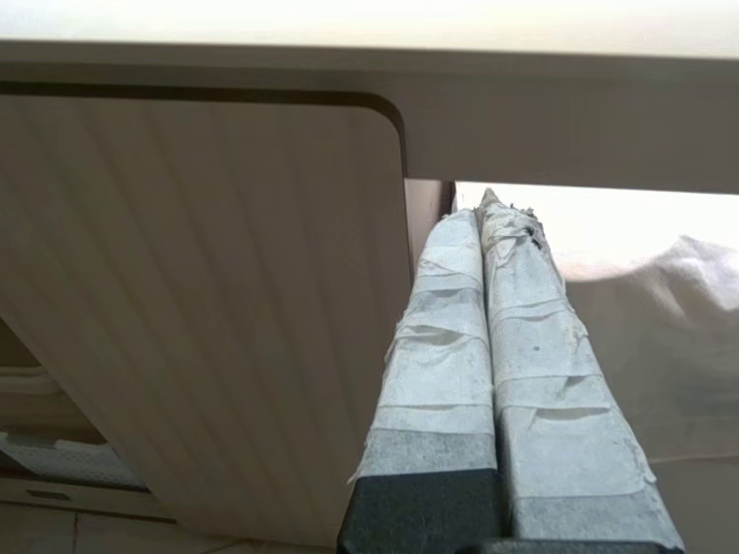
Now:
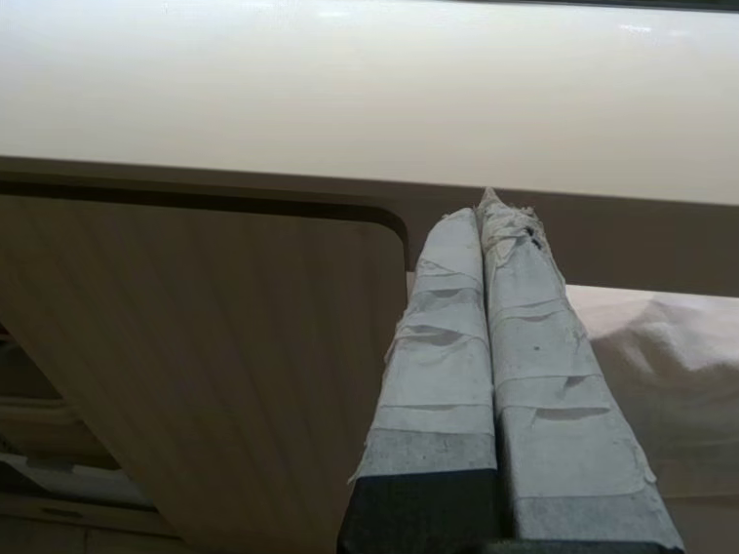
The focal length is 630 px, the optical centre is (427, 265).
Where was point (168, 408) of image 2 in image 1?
[148, 364]
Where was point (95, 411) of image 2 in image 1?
[69, 371]
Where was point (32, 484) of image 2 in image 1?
[18, 465]
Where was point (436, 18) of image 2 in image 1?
out of view
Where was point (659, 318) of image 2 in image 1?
[690, 254]
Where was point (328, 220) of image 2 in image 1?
[310, 103]
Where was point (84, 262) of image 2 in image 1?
[35, 177]
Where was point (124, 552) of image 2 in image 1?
[116, 537]
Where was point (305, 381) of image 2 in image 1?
[295, 324]
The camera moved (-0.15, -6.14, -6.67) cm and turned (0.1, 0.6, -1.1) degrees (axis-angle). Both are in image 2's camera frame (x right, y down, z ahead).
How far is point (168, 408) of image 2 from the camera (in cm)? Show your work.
Match in image 1: (148, 364)
Lens distortion: small
Without the rotation = (148, 364) rotated by (-0.1, -0.6, 1.1) degrees = (138, 360)
Parallax in y = 360 - 408 = -48 px
Pixels from centre = 360 - 265 = 95 px
Depth = (focal length · move down - pixels from centre · move ahead) / parallax = (630 · (-6.14) - 95 · (-6.67)) / (-48) = (-3868.2 - (-633.65)) / (-48) = -3234.55 / (-48) = 67.4 cm
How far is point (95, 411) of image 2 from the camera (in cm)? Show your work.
Match in image 1: (69, 371)
Lens distortion: small
Without the rotation = (69, 371) rotated by (-0.1, -0.6, 1.1) degrees = (58, 366)
Parallax in y = 366 - 411 = -45 px
Pixels from centre = 366 - 265 = 101 px
Depth = (focal length · move down - pixels from centre · move ahead) / parallax = (630 · (-6.14) - 101 · (-6.67)) / (-45) = (-3868.2 - (-673.67)) / (-45) = -3194.53 / (-45) = 71.0 cm
